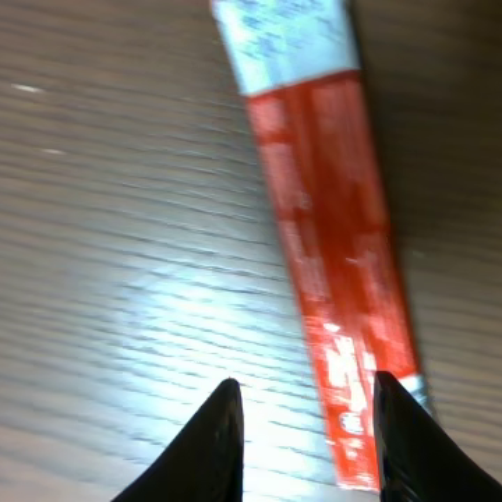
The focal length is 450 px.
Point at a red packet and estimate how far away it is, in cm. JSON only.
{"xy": [287, 36], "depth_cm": 10.8}
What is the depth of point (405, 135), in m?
0.121
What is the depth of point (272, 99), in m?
0.111
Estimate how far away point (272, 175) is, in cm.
11.8
